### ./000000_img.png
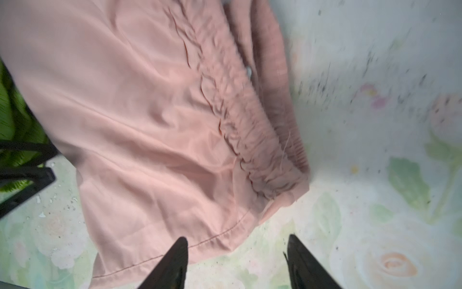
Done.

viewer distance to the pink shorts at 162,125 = 6 in
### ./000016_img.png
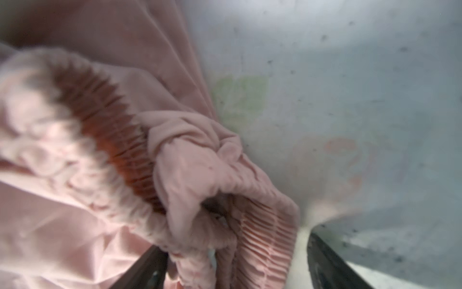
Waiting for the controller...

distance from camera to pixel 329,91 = 3 in
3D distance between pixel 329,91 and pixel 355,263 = 4 in
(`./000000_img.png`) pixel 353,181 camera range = 6 in
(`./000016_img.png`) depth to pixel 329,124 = 3 in
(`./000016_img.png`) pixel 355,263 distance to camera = 4 in
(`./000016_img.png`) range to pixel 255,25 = 3 in
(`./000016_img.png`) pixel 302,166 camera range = 3 in
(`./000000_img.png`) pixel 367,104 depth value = 6 in
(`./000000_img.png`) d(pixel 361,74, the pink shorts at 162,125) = 8 in
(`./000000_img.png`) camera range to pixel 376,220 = 6 in
